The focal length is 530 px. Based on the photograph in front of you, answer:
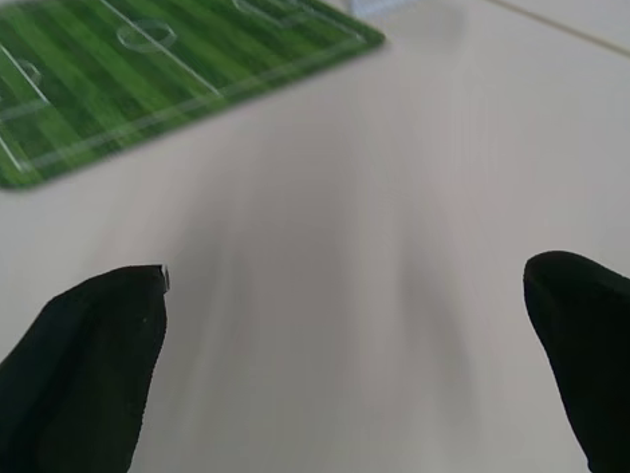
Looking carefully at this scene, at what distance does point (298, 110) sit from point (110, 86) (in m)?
0.11

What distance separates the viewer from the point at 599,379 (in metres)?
0.08

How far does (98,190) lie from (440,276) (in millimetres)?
150

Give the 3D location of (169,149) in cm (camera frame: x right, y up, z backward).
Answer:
(-6.9, 4.2, -25.5)

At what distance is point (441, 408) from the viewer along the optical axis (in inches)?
6.03

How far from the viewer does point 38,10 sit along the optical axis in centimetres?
36.1

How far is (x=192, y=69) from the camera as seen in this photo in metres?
0.31

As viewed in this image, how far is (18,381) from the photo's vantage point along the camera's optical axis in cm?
6.1

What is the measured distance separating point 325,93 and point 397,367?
0.17 meters

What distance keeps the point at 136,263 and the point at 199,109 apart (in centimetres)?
10.9

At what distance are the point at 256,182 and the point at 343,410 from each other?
116 millimetres

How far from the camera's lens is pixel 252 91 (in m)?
0.29

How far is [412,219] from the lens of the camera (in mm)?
216

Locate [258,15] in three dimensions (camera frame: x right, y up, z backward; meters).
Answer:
(-0.038, 0.149, -0.359)

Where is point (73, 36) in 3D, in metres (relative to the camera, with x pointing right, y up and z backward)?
(-0.151, 0.125, -0.335)

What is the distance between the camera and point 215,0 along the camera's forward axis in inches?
14.77

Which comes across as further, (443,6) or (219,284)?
(443,6)

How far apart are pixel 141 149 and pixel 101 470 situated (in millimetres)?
206

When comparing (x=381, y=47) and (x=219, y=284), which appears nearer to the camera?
(x=219, y=284)

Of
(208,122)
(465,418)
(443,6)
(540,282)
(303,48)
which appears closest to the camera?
(540,282)

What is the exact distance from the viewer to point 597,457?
77 millimetres

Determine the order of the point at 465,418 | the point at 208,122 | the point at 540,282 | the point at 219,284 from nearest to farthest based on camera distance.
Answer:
the point at 540,282
the point at 465,418
the point at 219,284
the point at 208,122

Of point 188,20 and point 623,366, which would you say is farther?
point 188,20
